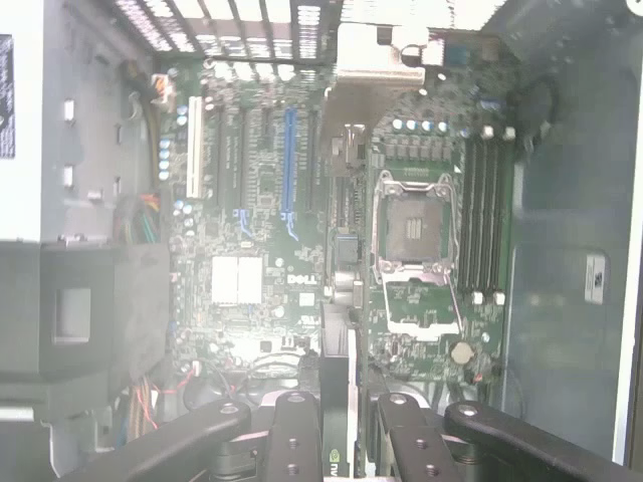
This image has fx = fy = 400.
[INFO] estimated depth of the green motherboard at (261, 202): 0.36 meters
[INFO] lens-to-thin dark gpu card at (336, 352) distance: 0.13 meters
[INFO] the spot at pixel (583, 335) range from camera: 0.26 meters
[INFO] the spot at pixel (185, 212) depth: 0.35 meters
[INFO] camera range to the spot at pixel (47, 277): 0.21 meters
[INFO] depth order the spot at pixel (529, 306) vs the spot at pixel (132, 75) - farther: the spot at pixel (529, 306)
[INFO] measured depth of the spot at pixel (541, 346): 0.31 meters
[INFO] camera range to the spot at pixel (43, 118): 0.21 meters
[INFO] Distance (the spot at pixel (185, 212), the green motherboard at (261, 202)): 0.07 meters
